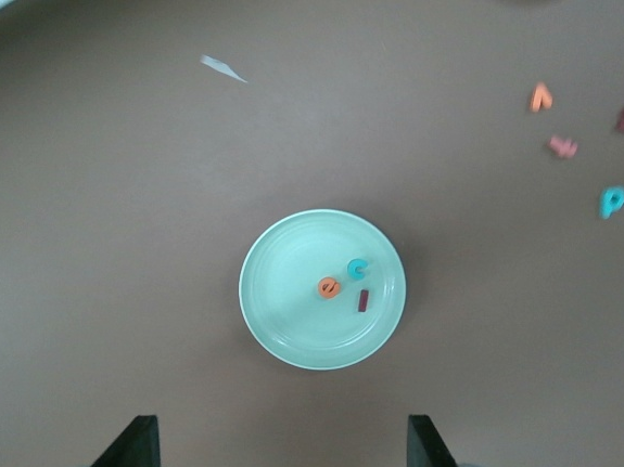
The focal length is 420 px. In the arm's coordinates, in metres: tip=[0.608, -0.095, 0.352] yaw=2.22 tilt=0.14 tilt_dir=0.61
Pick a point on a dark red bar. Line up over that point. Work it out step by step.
Dark red bar: pixel (365, 293)
Spot straight below the gripper: (304, 249)
Offset right in the picture ≈ 0.073 m
Offset up in the picture ≈ -0.056 m
Picture right, in the arm's axes = (cos(yaw), sin(yaw)) = (cos(2.22), sin(2.22)) = (-0.605, 0.797)
Picture up, in the arm's axes = (-sin(yaw), cos(yaw)) = (-0.797, -0.605)
Move = offset right · picture right + offset up · picture up = 0.073 · (-0.605, 0.797) + (-0.056) · (-0.797, -0.605) = (0.000, 0.092) m
New position = tip + move = (0.608, -0.095) + (0.000, 0.092) = (0.608, -0.003) m
Length of the move = √(0.000² + 0.092²) = 0.092 m
Already lined up (within 0.02 m)? 0.092 ≥ 0.02, so no
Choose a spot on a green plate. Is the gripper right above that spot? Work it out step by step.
Green plate: pixel (314, 333)
Spot straight below the gripper: (304, 249)
Offset right in the picture ≈ 0.010 m
Offset up in the picture ≈ -0.106 m
Picture right, in the arm's axes = (cos(yaw), sin(yaw)) = (cos(2.22), sin(2.22)) = (-0.605, 0.797)
Picture up, in the arm's axes = (-sin(yaw), cos(yaw)) = (-0.797, -0.605)
Move = offset right · picture right + offset up · picture up = 0.010 · (-0.605, 0.797) + (-0.106) · (-0.797, -0.605) = (0.078, 0.072) m
New position = tip + move = (0.608, -0.095) + (0.078, 0.072) = (0.686, -0.023) m
Length of the move = √(0.078² + 0.072²) = 0.106 m
Lined up (within 0.02 m)? 0.106 ≥ 0.02, so no
